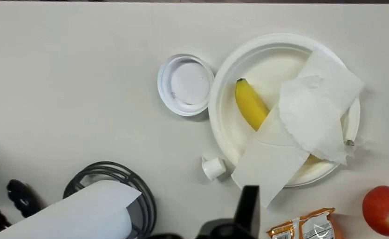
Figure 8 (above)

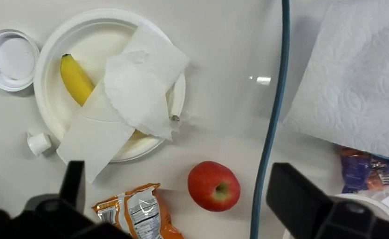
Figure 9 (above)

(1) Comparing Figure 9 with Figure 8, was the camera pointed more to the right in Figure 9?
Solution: Yes
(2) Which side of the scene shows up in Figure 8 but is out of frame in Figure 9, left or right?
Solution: Left
